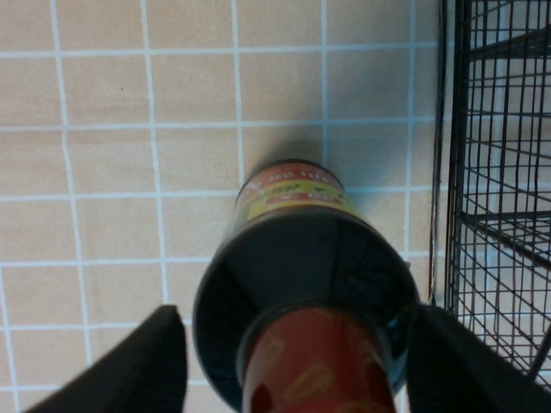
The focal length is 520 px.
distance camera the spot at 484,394 7.8 centimetres
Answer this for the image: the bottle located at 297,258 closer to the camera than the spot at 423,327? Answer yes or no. no
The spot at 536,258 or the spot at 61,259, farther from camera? the spot at 61,259
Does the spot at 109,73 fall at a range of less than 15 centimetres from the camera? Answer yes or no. no
